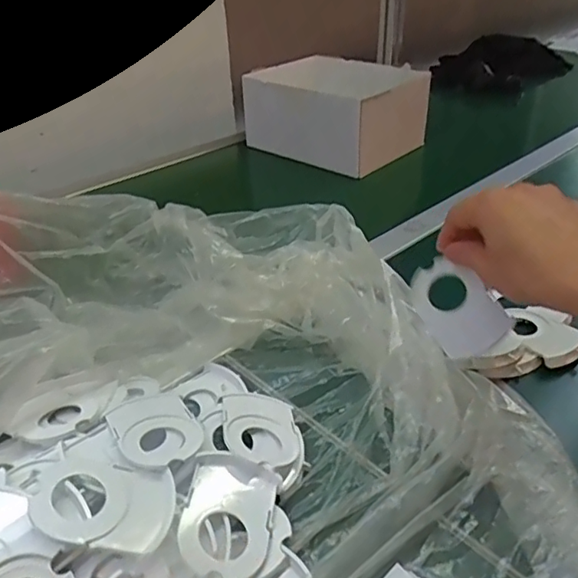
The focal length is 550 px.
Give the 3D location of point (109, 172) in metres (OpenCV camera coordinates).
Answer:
(-0.345, -0.224, 1.052)

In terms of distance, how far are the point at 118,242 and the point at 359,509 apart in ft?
1.07

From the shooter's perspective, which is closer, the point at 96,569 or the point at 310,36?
the point at 96,569

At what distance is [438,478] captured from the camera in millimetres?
355

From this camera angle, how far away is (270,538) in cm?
33.4

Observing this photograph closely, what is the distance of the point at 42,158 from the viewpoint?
1.07 m

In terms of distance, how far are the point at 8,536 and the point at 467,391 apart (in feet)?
1.03

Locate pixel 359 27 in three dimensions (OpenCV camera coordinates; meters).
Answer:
(0.148, -0.549, 1.154)

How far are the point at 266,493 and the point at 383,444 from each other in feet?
0.31

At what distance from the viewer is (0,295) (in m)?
0.41

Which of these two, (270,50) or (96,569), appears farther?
(270,50)

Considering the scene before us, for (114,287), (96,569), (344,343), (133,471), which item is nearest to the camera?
(96,569)

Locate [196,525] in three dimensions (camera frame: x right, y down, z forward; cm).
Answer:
(-5.5, 14.0, 32.4)

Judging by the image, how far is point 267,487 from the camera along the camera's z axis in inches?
14.16

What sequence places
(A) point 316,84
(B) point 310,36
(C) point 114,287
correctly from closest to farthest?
(C) point 114,287, (A) point 316,84, (B) point 310,36

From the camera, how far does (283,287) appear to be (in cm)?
48.4

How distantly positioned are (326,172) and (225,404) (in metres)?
0.51

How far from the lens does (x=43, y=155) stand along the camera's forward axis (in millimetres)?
1076

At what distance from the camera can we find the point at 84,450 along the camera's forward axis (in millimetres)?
361

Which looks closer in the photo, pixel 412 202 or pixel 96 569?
pixel 96 569

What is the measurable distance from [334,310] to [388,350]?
0.195 ft

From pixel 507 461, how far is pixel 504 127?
1.05 meters

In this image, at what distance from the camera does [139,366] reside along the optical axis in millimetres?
459
